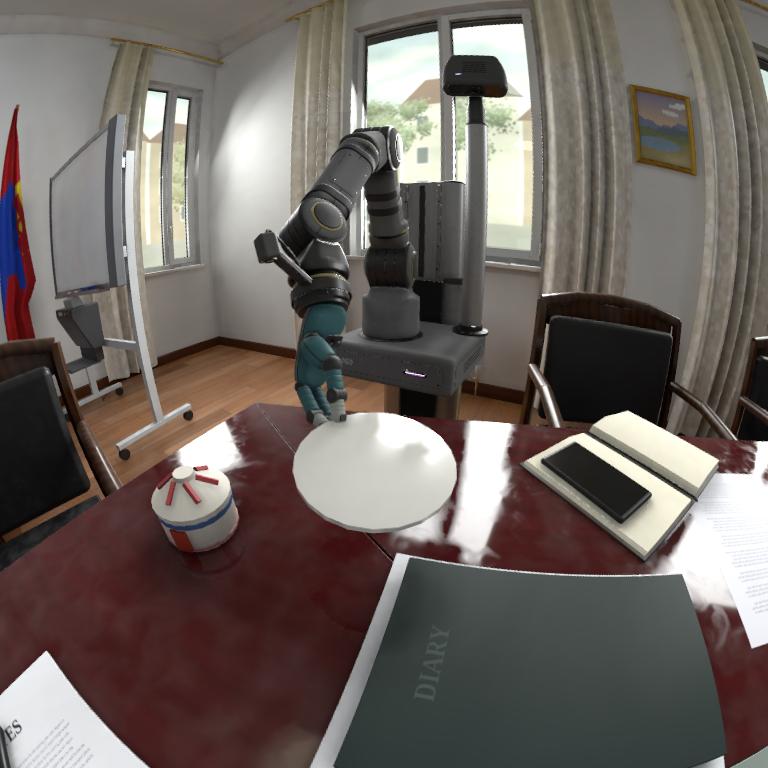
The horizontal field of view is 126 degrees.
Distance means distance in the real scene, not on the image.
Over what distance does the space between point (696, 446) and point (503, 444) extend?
372mm

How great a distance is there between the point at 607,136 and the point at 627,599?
2.294 meters

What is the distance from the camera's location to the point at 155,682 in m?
0.146

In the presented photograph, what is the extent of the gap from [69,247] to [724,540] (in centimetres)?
299.4

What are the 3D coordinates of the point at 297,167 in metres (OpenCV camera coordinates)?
(-0.699, -1.750, 2.377)

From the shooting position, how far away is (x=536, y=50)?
141.0 cm

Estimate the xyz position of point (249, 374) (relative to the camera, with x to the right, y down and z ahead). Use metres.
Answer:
(-1.152, -0.081, 2.829)

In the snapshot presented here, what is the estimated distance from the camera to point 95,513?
0.963 ft

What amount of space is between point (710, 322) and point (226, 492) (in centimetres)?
248.5

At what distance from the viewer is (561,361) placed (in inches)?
39.92

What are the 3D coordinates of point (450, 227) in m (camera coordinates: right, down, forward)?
(0.168, -0.396, 0.809)

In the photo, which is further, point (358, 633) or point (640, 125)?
point (640, 125)

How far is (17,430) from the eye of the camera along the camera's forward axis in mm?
489

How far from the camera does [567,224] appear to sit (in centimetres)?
170.8

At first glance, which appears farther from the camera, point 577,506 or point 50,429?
point 50,429

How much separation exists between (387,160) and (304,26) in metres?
3.096

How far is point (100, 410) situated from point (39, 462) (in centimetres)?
210.6

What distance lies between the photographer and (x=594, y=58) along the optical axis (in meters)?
1.149

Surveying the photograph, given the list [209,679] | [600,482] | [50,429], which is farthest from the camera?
[50,429]

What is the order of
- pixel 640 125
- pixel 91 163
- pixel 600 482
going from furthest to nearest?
1. pixel 640 125
2. pixel 91 163
3. pixel 600 482

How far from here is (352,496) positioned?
0.239m

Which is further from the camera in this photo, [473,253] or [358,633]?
[473,253]

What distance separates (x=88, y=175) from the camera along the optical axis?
123.1 cm
